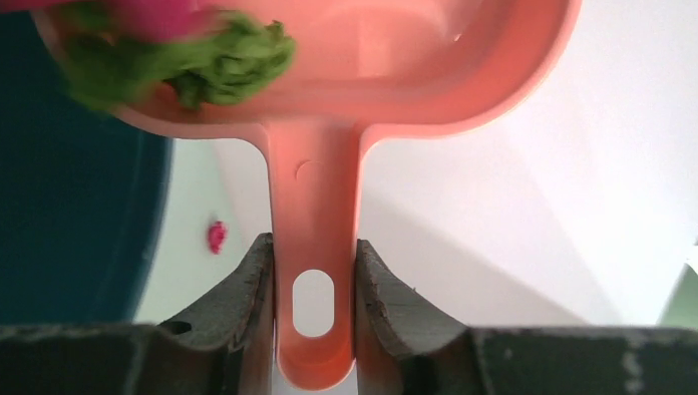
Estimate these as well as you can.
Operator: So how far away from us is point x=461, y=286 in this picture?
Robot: 0.99 m.
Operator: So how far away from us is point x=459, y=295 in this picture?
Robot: 1.00 m.
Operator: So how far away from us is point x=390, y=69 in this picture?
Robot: 0.14 m.
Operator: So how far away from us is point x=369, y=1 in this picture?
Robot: 0.13 m.
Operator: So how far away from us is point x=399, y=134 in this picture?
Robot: 0.12 m.
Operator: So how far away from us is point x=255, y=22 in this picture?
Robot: 0.12 m.
